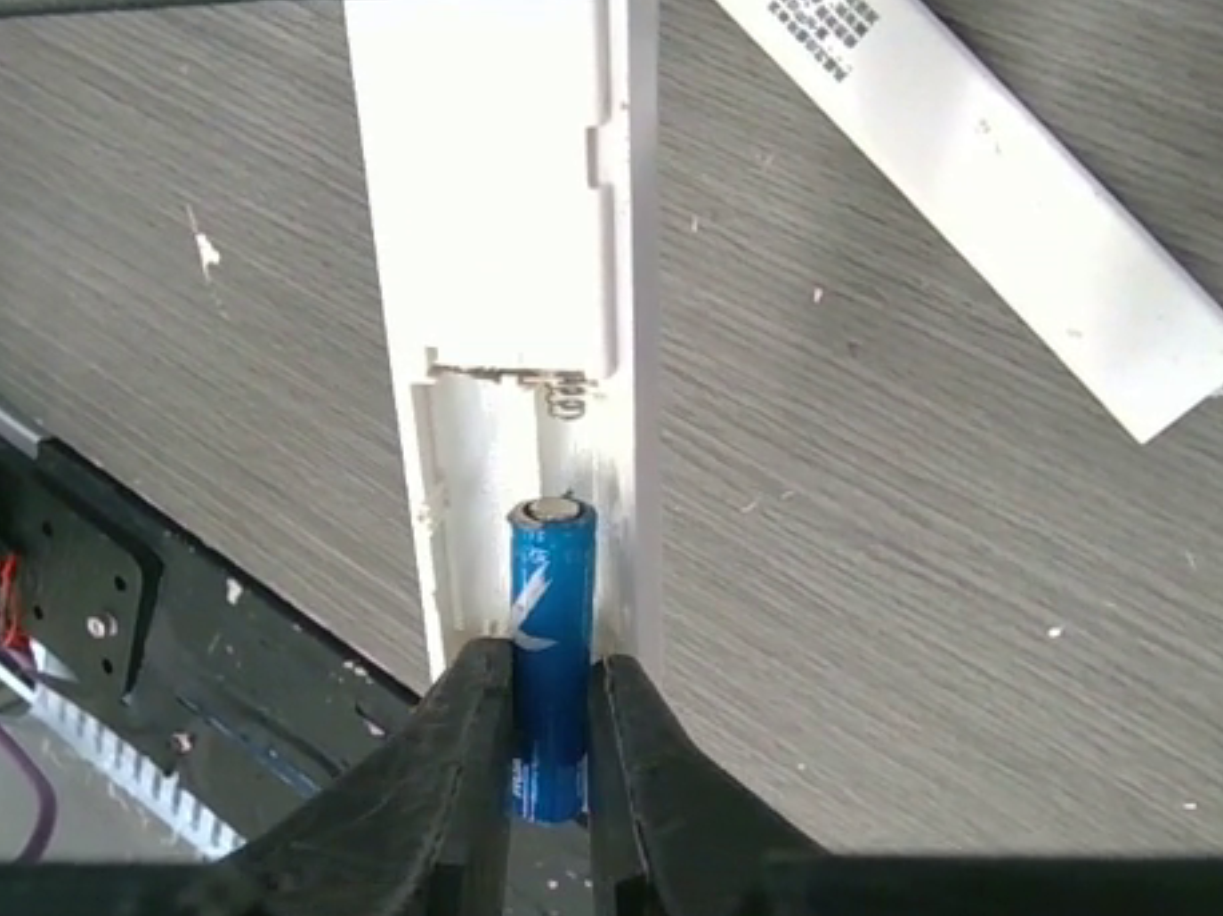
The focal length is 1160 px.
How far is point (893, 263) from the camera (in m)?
0.26
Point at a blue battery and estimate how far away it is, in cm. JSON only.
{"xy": [554, 522], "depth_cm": 13.5}
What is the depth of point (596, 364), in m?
0.13
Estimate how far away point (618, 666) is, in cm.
13.1
